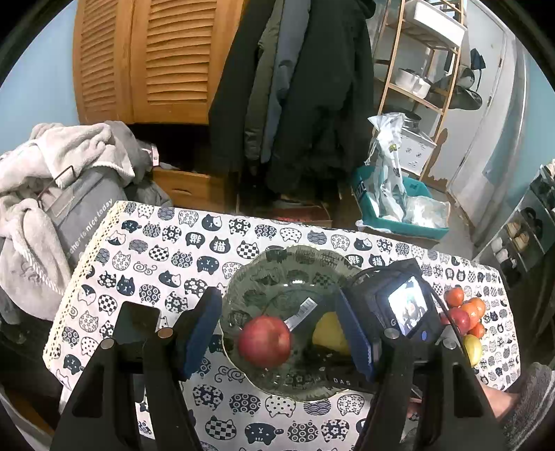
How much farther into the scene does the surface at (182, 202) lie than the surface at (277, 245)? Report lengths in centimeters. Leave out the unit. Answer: 45.5
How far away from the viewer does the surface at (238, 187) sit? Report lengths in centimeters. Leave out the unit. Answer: 89.4
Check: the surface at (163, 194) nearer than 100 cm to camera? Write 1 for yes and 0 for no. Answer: 1
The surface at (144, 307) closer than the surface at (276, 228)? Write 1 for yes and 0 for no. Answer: 1
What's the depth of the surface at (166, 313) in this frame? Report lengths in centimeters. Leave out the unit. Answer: 28.3
